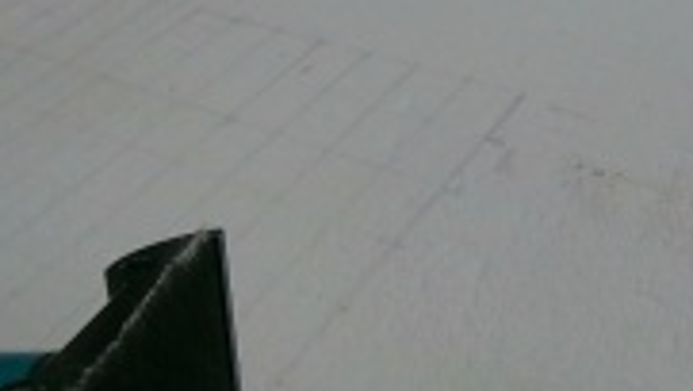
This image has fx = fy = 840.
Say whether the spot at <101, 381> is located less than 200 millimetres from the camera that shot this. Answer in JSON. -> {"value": true}
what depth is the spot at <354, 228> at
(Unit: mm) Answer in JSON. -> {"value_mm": 220}
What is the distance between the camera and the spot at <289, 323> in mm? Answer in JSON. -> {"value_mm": 199}
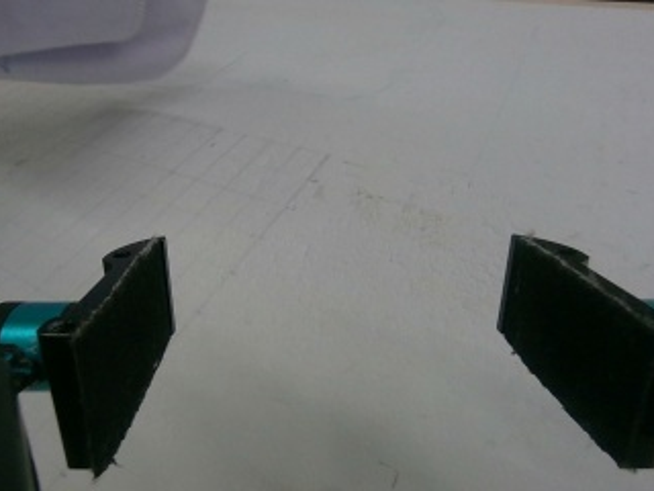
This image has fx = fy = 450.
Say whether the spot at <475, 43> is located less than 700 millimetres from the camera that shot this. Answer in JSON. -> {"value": true}
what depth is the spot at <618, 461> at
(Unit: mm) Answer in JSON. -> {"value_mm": 74}
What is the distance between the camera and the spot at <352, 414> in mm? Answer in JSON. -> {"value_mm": 148}
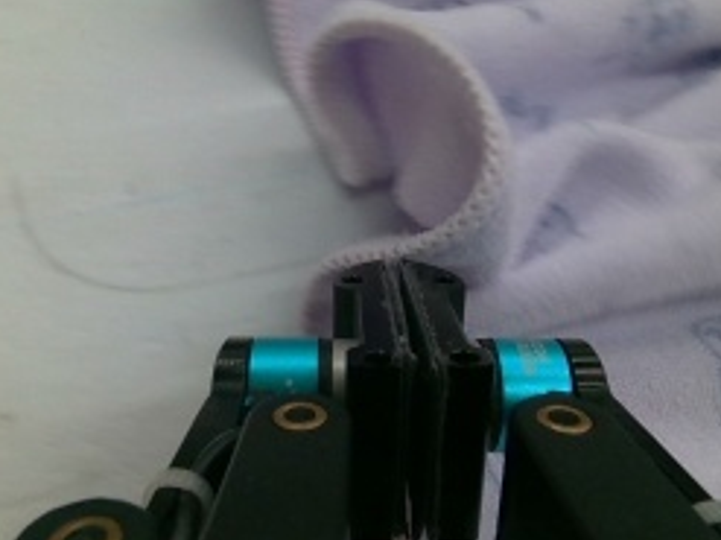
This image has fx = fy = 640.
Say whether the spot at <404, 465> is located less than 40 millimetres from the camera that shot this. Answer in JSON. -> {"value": false}
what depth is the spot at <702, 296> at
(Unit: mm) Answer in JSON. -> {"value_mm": 145}
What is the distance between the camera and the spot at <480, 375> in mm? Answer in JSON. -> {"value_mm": 76}
